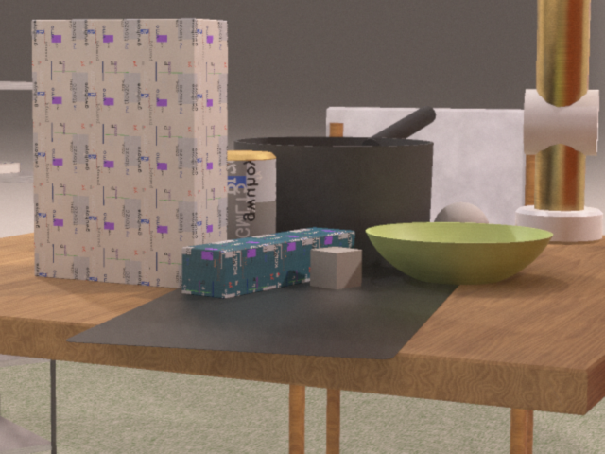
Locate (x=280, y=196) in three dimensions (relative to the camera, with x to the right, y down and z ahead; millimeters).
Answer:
(-21, -29, 1384)

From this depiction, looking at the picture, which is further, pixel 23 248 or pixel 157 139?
pixel 23 248

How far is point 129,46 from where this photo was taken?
48.73 inches

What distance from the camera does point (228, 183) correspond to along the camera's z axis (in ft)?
4.262

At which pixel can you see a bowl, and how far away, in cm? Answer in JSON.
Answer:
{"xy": [458, 255], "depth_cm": 123.7}

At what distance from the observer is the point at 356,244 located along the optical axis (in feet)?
4.519

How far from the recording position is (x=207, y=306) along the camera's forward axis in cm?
114.7

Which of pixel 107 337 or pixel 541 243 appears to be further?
pixel 541 243

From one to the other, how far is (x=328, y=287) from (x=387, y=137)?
0.357m

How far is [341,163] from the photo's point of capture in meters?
1.365

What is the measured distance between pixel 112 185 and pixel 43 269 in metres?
0.108

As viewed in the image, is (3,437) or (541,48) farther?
(3,437)

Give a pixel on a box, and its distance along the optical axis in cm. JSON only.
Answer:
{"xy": [255, 262], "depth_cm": 121.7}

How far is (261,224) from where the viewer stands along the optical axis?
1312 millimetres

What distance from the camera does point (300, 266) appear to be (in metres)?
1.272

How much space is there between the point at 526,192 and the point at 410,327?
69.11 inches

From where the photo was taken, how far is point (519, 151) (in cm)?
277.9

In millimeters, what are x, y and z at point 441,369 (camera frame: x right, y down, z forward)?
(92, 93, 957)

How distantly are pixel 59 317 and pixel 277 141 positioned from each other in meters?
0.497
